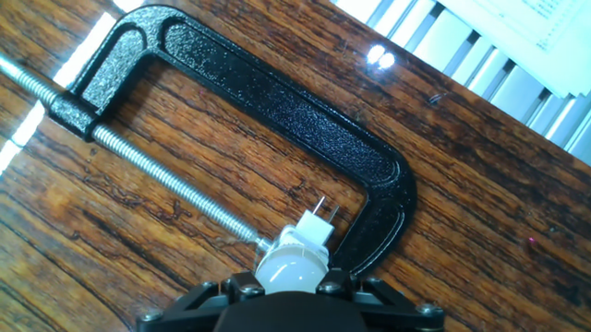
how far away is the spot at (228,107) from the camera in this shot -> Somewhere near 36.2 cm.
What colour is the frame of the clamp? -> The clamp's frame is black.
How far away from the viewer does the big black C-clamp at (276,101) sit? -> Looks like 34.9 cm.
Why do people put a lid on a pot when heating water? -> A lid keeps the heat in, so the water boils sooner.
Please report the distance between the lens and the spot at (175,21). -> 35.1 cm or so.
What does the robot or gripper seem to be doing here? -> It seems to be picking up or placing a small item on the table.
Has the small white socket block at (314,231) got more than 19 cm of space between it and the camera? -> Yes.
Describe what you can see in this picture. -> A black C-clamp with a silver threaded rod lies on a brown wood-grain surface, with a small white item with two metal prongs near the dark gripper at the bottom edge and some white paper at the top right.
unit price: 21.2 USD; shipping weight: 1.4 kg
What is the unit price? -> The unit price is 21.2 USD.
